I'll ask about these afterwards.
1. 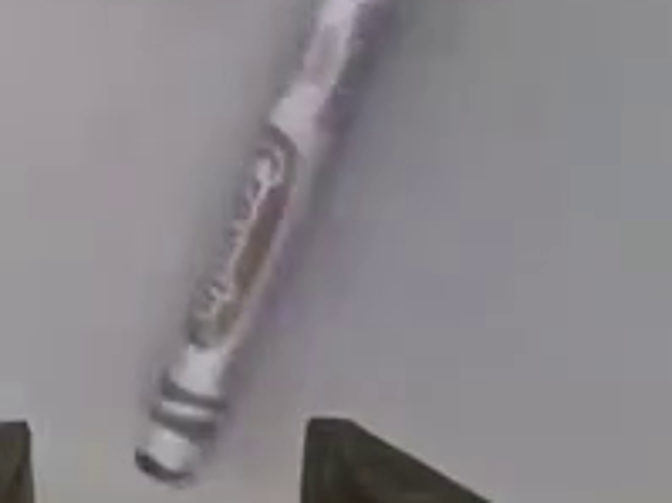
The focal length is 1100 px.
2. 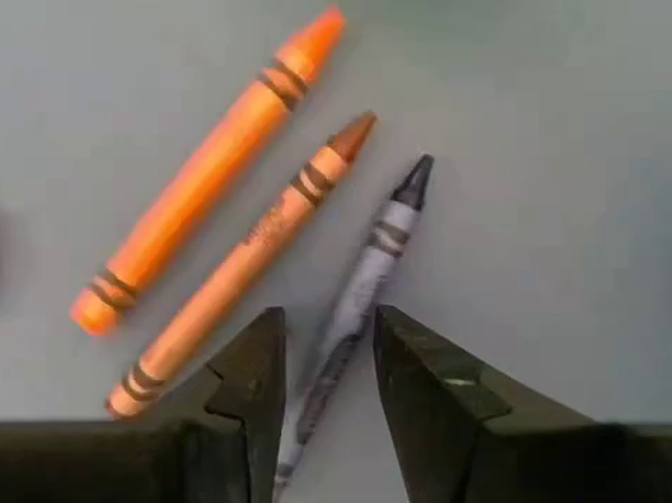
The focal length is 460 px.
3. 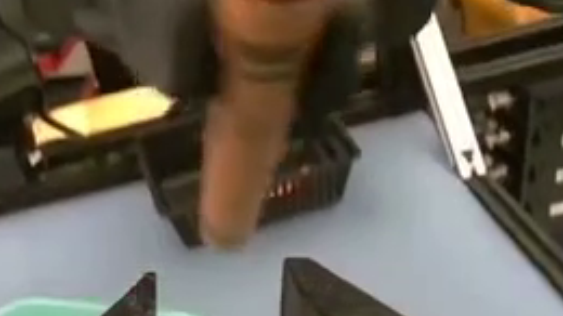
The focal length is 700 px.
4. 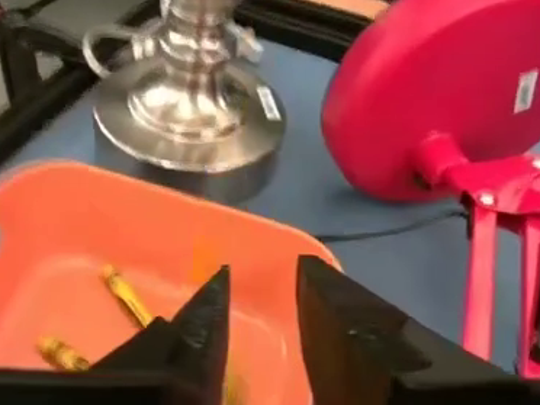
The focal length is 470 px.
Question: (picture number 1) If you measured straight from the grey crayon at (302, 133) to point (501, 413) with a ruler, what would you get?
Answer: 45 mm.

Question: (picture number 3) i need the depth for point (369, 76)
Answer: 650 mm.

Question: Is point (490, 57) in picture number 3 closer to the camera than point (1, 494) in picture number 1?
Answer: No.

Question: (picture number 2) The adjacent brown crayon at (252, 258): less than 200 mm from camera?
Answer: Yes.

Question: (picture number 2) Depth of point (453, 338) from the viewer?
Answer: 115 mm.

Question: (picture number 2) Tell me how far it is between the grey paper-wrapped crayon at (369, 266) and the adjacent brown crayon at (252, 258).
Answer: 29 mm.

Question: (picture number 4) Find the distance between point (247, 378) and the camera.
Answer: 214 mm.

